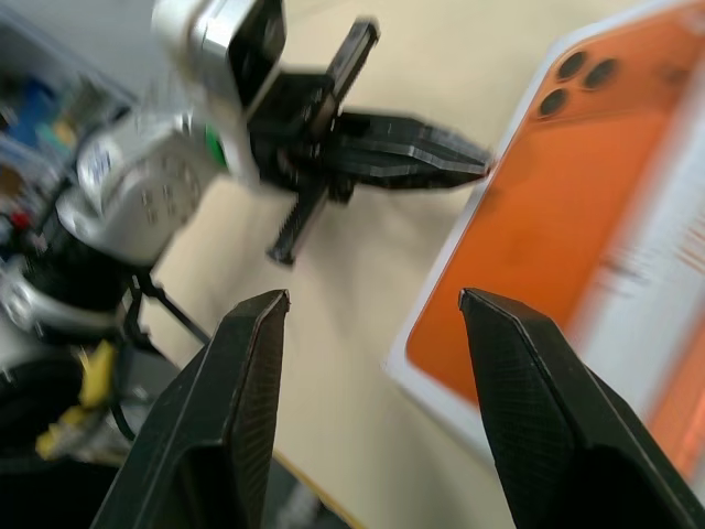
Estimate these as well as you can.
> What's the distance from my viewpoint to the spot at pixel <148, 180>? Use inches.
9.4 in
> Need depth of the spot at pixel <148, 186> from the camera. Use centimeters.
24.0 cm
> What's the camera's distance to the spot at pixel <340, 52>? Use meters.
0.202 m
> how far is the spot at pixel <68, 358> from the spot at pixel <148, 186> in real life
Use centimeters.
12.8 cm
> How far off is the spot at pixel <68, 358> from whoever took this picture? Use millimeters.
274 mm
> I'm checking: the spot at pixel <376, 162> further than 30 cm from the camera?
Nope
